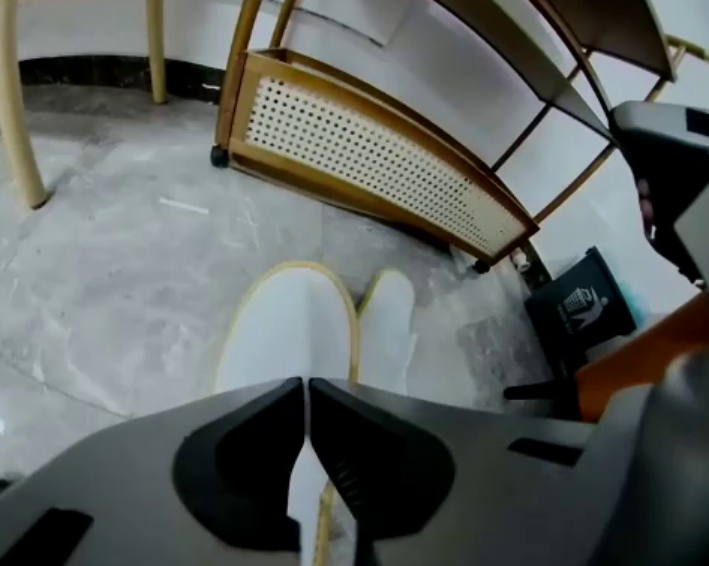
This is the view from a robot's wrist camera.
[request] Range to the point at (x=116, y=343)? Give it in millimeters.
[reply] 136mm
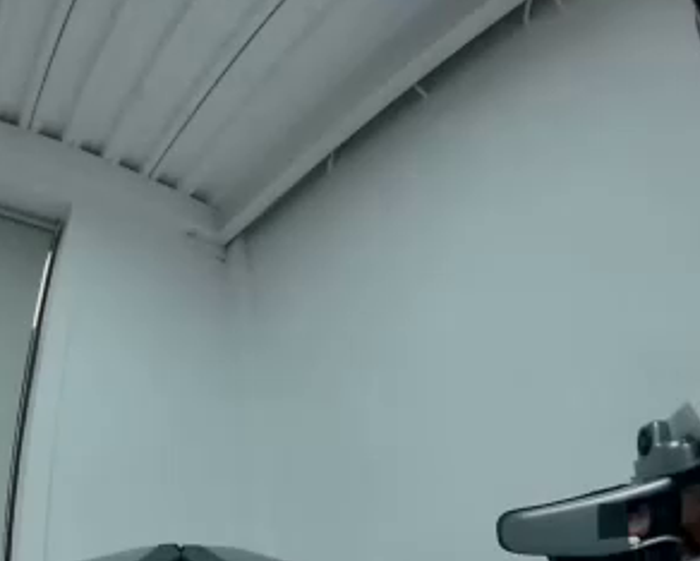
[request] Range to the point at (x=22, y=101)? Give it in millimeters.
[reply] 1257mm
